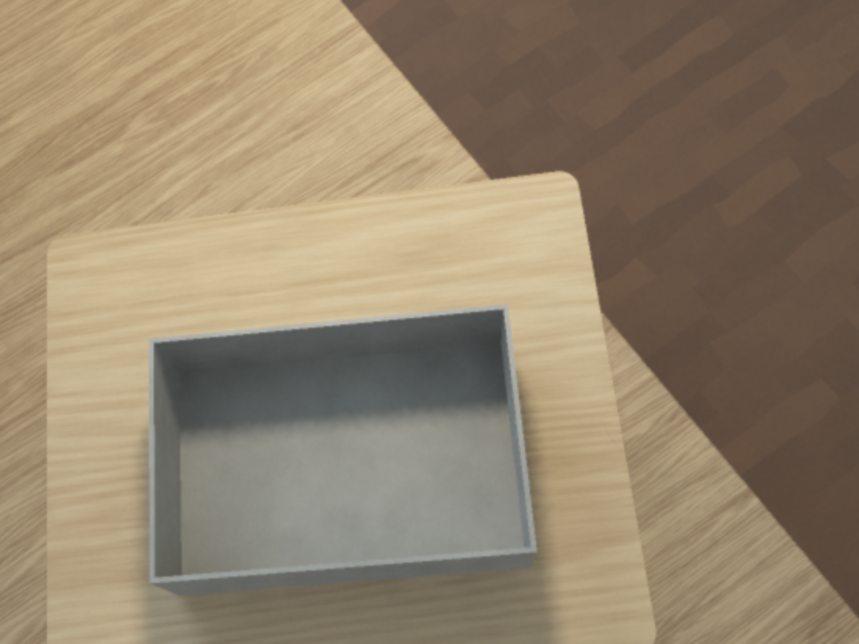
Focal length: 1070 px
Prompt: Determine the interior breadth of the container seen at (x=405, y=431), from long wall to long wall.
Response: 18.2 cm

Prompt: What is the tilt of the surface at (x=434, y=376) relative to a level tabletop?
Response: 0 deg

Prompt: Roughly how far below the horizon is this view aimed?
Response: 69 deg

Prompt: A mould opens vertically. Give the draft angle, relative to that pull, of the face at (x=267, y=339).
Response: 1 deg

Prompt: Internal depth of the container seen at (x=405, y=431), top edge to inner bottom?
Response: 7.7 cm

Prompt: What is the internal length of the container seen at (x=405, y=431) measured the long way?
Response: 27.2 cm

